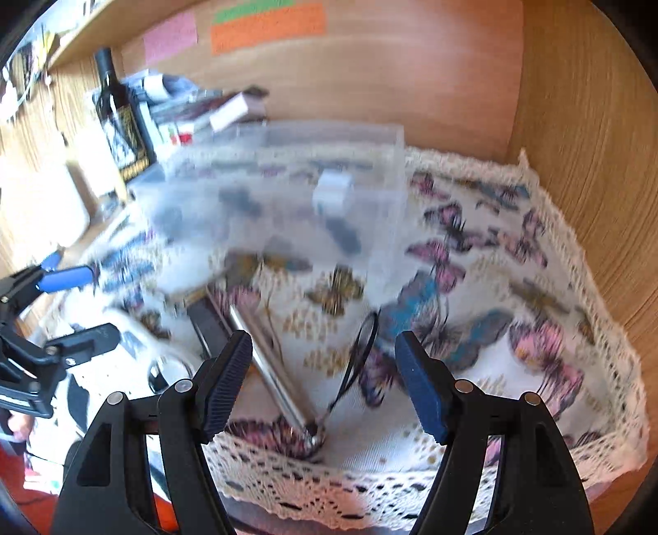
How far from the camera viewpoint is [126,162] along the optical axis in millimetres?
283

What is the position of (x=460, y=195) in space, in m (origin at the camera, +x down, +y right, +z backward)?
(-0.095, 0.169, -0.268)

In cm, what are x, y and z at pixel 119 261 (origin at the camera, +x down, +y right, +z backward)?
(-1.3, -23.5, -22.4)

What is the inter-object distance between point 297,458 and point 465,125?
0.47 metres

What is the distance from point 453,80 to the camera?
0.27 m

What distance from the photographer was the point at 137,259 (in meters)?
0.23

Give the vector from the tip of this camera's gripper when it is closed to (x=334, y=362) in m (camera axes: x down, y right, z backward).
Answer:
(0.019, 0.006, -0.020)

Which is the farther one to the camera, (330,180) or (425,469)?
(330,180)

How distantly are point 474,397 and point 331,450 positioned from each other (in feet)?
0.28

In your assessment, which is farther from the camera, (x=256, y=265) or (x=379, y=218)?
(x=256, y=265)

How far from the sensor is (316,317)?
0.564 ft

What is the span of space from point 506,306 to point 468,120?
33.5 centimetres

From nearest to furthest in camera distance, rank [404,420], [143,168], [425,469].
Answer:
[425,469] < [404,420] < [143,168]

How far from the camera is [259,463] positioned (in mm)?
105

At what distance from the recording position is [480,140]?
325 millimetres

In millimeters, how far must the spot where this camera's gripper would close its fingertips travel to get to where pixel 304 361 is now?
31

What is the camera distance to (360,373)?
0.14 meters

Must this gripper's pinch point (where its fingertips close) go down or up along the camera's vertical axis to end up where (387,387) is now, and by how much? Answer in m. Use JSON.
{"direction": "down", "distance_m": 0.030}

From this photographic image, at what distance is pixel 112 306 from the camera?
18.3 cm

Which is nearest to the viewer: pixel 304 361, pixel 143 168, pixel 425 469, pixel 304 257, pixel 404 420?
pixel 425 469

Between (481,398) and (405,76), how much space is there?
0.42 m

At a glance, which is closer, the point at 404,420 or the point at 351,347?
the point at 404,420

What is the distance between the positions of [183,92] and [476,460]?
550 mm

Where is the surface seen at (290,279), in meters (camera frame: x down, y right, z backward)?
(0.005, -0.024, -0.195)

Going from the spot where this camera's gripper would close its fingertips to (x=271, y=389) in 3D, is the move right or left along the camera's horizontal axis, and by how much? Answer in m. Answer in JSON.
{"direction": "left", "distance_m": 0.031}

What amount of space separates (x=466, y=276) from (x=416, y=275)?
0.04 m

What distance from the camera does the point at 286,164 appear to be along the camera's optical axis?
0.34m
